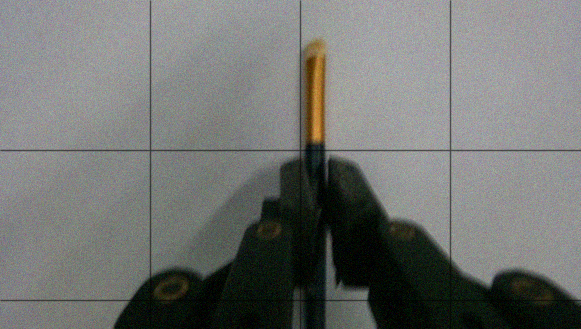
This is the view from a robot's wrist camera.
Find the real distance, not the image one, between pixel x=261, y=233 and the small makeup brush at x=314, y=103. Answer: 4.8 cm
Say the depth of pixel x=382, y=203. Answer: 11.2 cm
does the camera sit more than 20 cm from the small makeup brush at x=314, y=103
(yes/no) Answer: No
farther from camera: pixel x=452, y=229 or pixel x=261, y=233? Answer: Pixel x=452, y=229
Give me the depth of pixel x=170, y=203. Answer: 10.9 cm
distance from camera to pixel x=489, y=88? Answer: 12.1 cm
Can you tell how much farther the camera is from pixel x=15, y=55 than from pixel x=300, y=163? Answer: 2.6 cm
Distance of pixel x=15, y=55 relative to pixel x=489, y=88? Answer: 19.3 cm
